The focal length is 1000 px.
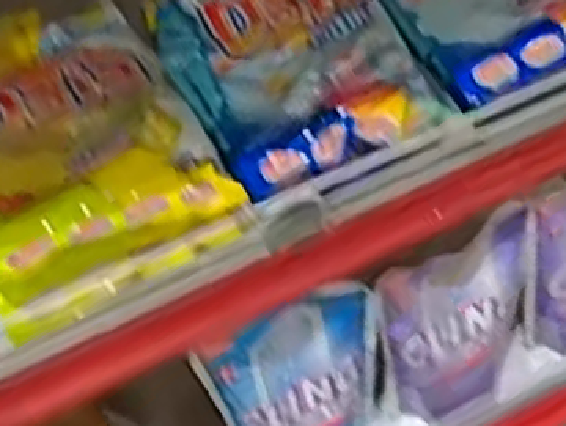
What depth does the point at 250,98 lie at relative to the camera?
0.608 metres

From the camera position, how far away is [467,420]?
0.789 metres

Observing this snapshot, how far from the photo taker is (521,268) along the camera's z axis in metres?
0.703

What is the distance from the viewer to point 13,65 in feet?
2.181

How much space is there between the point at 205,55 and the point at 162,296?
0.155m

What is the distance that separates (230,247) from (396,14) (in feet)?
0.643

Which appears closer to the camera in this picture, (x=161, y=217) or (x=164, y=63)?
(x=161, y=217)

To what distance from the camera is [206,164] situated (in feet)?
1.866

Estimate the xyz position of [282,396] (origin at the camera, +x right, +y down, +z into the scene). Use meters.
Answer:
(0.000, 0.124, 0.684)

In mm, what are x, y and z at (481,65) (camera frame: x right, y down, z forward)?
(120, -89, 598)

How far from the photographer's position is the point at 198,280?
589 mm

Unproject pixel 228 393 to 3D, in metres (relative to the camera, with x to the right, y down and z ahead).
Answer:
(-0.036, 0.119, 0.670)

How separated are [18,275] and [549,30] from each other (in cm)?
34.4

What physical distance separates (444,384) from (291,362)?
0.132 metres

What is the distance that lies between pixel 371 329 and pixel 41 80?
273mm

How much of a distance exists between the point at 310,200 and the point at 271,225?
28 mm

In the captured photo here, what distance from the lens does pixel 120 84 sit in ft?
2.116

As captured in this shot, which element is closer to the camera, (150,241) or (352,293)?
(150,241)

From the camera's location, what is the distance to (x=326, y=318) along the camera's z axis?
657 mm

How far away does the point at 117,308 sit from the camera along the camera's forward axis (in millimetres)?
580
